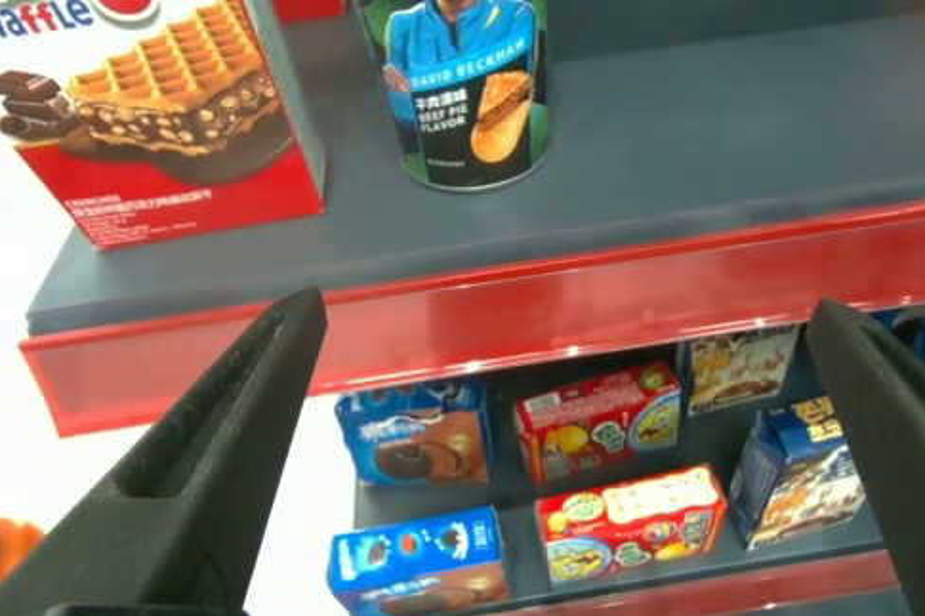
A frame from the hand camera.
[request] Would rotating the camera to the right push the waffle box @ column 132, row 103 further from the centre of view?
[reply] yes
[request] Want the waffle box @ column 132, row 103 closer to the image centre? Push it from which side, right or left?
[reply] left
